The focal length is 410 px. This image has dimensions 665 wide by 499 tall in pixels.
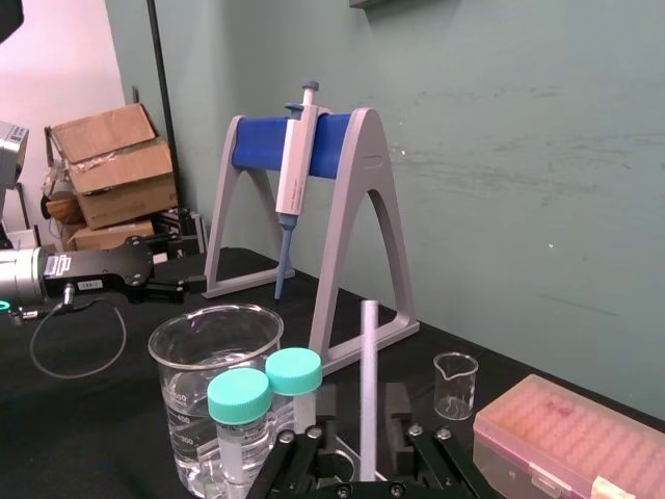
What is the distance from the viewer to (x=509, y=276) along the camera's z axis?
2.377 feet

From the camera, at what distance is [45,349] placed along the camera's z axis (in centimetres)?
50.6

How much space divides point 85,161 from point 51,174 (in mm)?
145

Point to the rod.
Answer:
(369, 374)

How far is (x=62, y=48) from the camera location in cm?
213.3

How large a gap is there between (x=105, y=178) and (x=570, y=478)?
1.80 metres

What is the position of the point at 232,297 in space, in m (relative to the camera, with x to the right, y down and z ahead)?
(-0.165, 0.066, 0.648)

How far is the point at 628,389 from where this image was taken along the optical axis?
2.027 feet

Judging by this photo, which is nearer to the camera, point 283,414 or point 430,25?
point 283,414

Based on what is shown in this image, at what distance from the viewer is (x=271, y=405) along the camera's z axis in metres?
0.23

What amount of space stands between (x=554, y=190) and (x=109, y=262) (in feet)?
2.04

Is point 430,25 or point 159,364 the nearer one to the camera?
point 159,364

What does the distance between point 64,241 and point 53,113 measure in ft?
2.35

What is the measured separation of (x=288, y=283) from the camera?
0.70 metres

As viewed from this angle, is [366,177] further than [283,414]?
Yes

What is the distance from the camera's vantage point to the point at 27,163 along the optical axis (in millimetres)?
2198

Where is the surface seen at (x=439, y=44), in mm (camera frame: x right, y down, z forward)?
(183, -379, 727)

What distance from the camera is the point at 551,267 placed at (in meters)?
0.66
